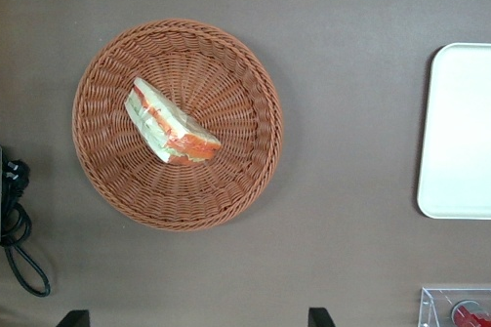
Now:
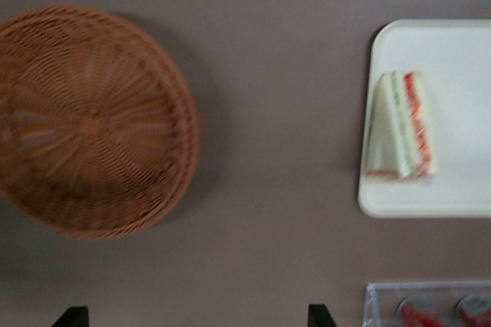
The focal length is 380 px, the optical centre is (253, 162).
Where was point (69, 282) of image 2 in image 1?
[139, 279]
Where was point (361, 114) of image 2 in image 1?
[420, 124]
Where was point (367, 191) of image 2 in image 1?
[424, 195]
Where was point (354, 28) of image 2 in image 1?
[416, 49]
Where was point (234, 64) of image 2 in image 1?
[311, 77]
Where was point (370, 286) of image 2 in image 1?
[425, 289]
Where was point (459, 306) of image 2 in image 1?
out of view
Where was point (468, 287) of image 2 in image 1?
out of view
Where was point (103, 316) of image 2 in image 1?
[167, 315]
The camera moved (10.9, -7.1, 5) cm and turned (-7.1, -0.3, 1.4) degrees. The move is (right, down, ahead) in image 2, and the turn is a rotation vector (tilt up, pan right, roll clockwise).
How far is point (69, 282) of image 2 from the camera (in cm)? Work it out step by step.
Same point in image 1: (139, 279)
Lens distortion: small
Without the rotation = (139, 279) rotated by (7.1, 0.3, -1.4) degrees = (147, 232)
Parallax in x = 147 − 69 = 78 px
Pixels from centre = 147 − 253 = -106 px
Depth = (focal length × move right − pixels from centre × move ahead) ÷ parallax = (380 × 10.9 − (-106) × 5) ÷ 78 = (4142 − (-530)) ÷ 78 = 4672 ÷ 78 = 59.9 cm
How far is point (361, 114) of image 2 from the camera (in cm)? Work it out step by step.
Same point in image 1: (420, 124)
Lens distortion: small
Without the rotation = (420, 124) rotated by (7.1, 0.3, -1.4) degrees = (424, 71)
Parallax in x = 424 − 361 = 63 px
Pixels from centre = 424 − 253 = 171 px
Depth = (focal length × move right − pixels from centre × move ahead) ÷ parallax = (380 × 10.9 − 171 × 5) ÷ 63 = (4142 − 855) ÷ 63 = 3287 ÷ 63 = 52.2 cm
